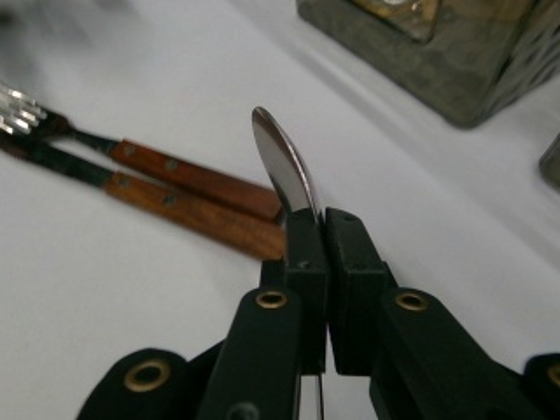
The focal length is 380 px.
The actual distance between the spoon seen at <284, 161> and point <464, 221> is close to 88 mm.
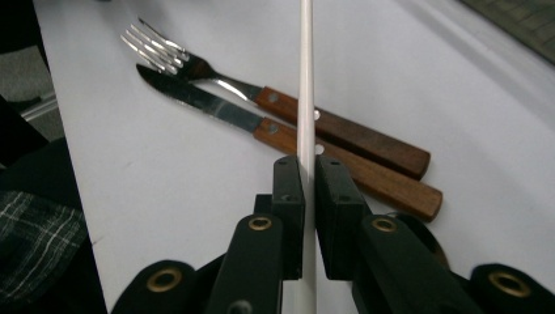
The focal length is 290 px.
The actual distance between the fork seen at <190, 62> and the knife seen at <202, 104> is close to 39 mm.
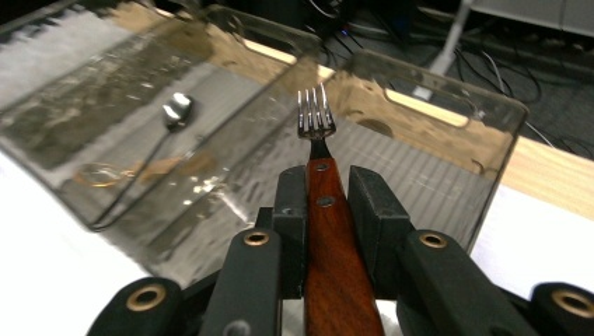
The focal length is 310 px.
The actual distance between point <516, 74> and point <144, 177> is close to 1681 mm.
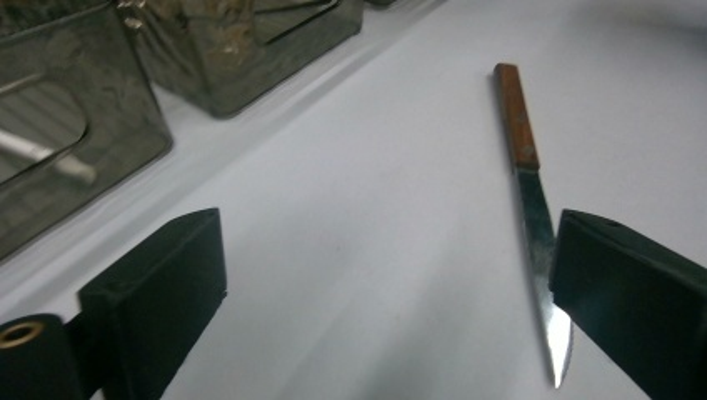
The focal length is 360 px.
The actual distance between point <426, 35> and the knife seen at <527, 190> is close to 171 mm.
